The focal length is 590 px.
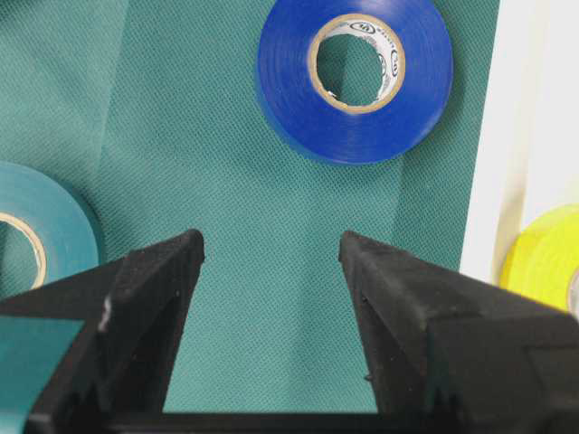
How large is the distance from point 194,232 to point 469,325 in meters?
0.079

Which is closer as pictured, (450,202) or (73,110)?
(73,110)

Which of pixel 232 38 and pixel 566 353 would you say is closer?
pixel 566 353

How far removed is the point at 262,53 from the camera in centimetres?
21.4

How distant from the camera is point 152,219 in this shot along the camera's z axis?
0.226m

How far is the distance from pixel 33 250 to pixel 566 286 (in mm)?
204

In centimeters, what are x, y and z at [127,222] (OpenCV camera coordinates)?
(-6.1, -0.1, 22.5)

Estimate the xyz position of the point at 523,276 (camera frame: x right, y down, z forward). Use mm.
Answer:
(92, 19, 227)

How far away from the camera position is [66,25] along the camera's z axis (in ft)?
0.722

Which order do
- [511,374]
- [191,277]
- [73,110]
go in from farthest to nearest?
[73,110] > [191,277] > [511,374]

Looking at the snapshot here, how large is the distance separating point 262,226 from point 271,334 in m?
0.043

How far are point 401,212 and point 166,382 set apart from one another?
142 millimetres

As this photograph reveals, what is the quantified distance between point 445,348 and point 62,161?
0.178 meters

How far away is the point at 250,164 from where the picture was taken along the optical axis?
23.1 centimetres

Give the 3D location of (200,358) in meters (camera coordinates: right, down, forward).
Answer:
(-0.033, 0.052, 0.230)

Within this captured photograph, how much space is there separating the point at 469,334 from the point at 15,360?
0.204 ft

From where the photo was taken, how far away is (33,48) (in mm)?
218

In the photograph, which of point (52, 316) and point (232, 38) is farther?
point (232, 38)

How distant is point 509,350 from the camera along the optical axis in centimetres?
8.1

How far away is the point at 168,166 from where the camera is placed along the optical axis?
8.92 inches

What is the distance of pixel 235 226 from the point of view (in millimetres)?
231

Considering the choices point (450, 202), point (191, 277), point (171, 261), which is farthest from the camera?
point (450, 202)

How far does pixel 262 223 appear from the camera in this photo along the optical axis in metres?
0.233
